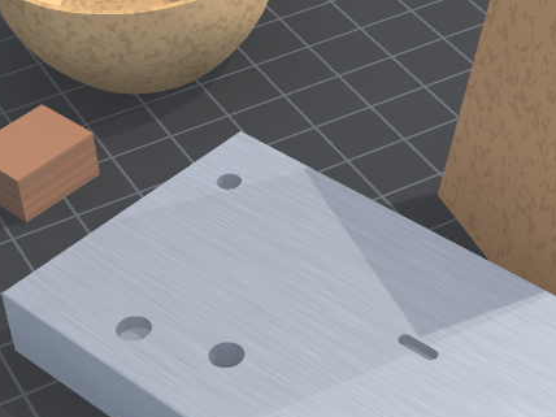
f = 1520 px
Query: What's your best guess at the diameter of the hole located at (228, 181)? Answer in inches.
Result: 0.3
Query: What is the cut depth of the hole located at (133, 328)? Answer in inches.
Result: 0.2
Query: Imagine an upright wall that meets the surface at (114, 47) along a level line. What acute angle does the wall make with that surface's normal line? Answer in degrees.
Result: 79
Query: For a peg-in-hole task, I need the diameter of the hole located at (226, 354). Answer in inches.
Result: 0.4
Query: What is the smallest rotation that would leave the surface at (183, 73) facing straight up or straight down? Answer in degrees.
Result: 54
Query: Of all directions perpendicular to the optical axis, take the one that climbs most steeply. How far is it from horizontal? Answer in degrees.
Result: 51
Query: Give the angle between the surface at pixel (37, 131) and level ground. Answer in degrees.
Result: 0
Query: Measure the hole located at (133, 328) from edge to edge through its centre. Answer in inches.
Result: 0.4
